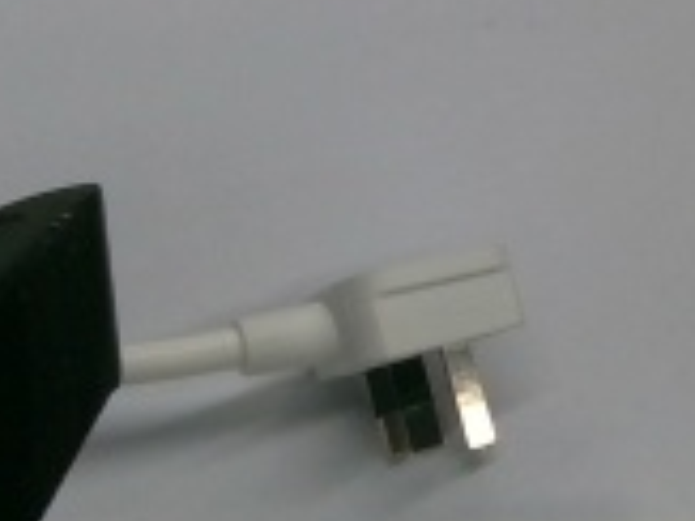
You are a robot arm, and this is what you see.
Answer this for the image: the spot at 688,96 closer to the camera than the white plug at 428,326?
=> No.
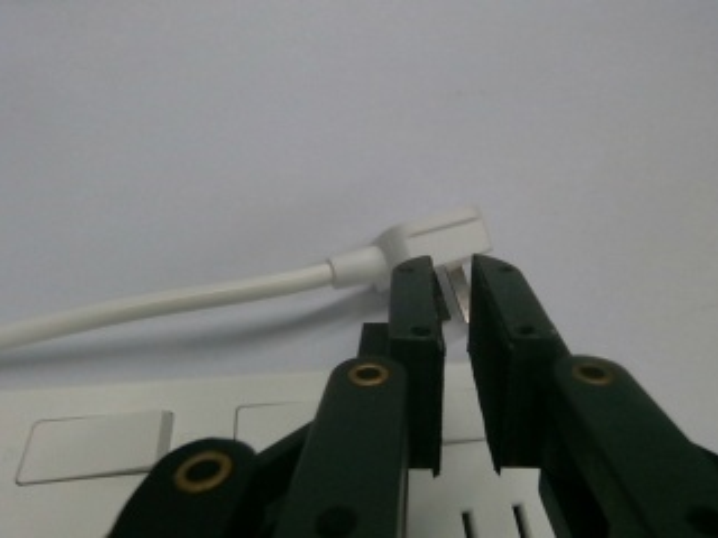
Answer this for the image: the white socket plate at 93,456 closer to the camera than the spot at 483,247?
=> Yes.
